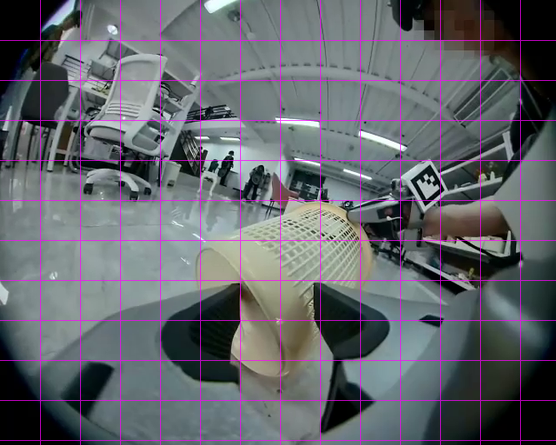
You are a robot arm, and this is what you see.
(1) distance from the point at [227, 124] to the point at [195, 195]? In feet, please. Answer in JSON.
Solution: {"result_ft": 14.5}
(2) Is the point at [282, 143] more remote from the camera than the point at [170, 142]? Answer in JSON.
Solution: {"result": true}
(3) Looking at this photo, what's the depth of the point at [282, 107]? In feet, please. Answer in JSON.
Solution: {"result_ft": 9.6}
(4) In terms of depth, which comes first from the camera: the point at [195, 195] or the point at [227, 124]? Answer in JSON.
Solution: {"result": "point at [195, 195]"}
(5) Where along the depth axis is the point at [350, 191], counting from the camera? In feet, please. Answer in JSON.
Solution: {"result_ft": 18.4}
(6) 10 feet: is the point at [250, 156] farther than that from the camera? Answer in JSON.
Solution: {"result": true}
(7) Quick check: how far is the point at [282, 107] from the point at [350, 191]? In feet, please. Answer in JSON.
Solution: {"result_ft": 14.9}
